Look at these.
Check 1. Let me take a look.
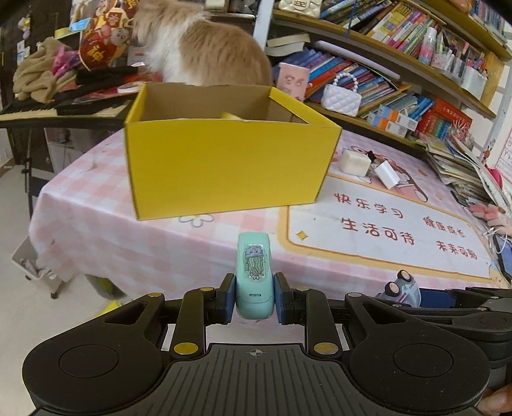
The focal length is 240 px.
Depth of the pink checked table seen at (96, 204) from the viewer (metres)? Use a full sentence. The distance from the camera to the pink checked table seen at (96, 204) is 0.257 m.
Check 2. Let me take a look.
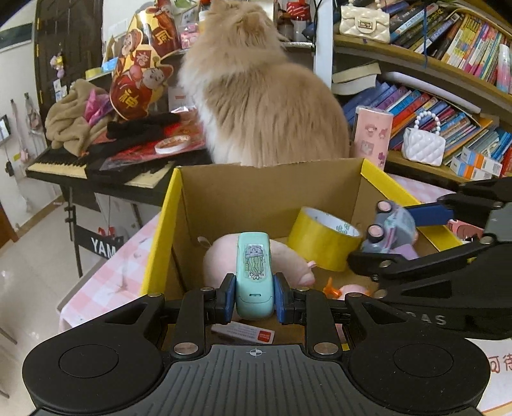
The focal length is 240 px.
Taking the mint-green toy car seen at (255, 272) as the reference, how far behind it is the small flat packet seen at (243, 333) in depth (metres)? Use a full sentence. The depth of the small flat packet seen at (243, 333) minus the depth of the mint-green toy car seen at (255, 272) comes out to 0.041 m.
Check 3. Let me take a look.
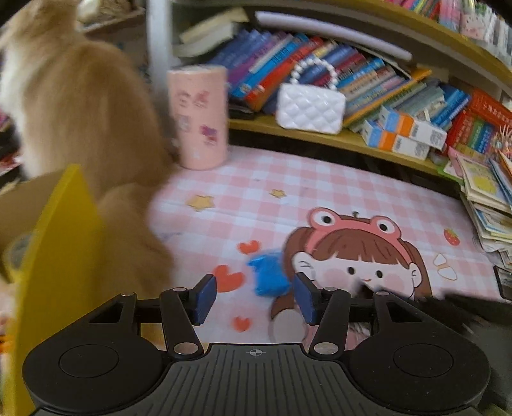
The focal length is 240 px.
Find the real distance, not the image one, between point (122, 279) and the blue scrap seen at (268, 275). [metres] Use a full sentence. The distance of point (122, 279) from the blue scrap seen at (268, 275) is about 0.139 m.
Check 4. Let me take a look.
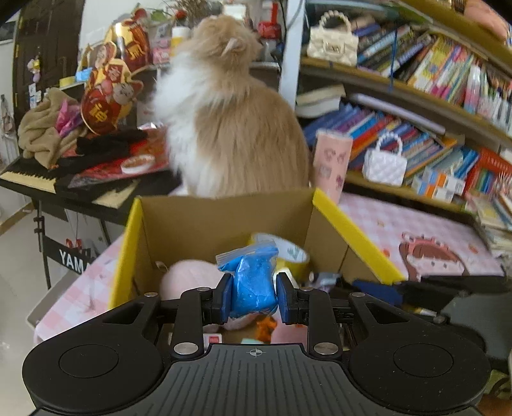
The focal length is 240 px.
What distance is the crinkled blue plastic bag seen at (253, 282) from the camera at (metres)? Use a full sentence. The z-distance from the camera to the crinkled blue plastic bag seen at (253, 282) is 0.133 m.
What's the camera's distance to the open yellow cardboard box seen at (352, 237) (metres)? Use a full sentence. Measured from the camera, the open yellow cardboard box seen at (352, 237) is 0.248 m away.
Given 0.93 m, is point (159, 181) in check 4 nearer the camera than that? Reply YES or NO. YES.
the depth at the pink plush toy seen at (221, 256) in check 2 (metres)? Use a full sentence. Along the camera's viewing axis, the pink plush toy seen at (221, 256) in check 2 is 0.207 m out.
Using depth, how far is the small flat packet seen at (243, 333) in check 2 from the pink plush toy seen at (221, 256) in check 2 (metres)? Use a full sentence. The direct distance between the small flat packet seen at (243, 333) in check 2 and the pink plush toy seen at (221, 256) in check 2 works out to 0.070 m.
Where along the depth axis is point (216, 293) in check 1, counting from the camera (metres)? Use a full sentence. Looking through the camera, point (216, 293) in check 1 is about 0.108 m away.
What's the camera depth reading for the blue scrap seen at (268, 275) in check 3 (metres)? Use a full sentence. The depth of the blue scrap seen at (268, 275) in check 3 is 0.219 m.
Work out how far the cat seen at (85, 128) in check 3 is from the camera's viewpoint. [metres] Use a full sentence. Seen from the camera, the cat seen at (85, 128) in check 3 lies at a depth of 0.225 m.
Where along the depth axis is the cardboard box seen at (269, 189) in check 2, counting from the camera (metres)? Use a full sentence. From where the picture was taken, the cardboard box seen at (269, 189) in check 2 is about 0.280 m away.
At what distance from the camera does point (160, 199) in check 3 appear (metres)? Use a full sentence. The camera is separated from point (160, 199) in check 3 by 0.322 m.
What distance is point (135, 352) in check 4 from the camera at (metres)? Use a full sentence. Point (135, 352) in check 4 is at a depth of 0.054 m.
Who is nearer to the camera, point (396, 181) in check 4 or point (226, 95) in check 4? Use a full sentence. From the camera's viewpoint, the closer of point (396, 181) in check 4 and point (226, 95) in check 4 is point (226, 95) in check 4.
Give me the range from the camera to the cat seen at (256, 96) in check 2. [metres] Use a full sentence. From where the picture was taken, the cat seen at (256, 96) in check 2 is about 0.336 m away.
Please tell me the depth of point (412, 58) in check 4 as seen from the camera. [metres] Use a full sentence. The scene depth at point (412, 58) in check 4 is 0.445 m.
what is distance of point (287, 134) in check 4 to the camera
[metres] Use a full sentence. The distance from the camera to point (287, 134) in check 4 is 0.393 m.
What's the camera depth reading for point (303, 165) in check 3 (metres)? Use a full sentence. Along the camera's viewing axis, point (303, 165) in check 3 is 0.414 m out.
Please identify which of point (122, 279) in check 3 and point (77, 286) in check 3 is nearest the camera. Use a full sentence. Depth-wise, of point (122, 279) in check 3 and point (77, 286) in check 3, the nearer is point (77, 286) in check 3.
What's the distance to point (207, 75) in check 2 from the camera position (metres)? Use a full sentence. Point (207, 75) in check 2 lies at roughly 0.328 m from the camera.
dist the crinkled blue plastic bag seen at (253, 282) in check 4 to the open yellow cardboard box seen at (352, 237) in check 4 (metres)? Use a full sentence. Going straight from the crinkled blue plastic bag seen at (253, 282) in check 4 to the open yellow cardboard box seen at (352, 237) in check 4 covers 0.158 m.
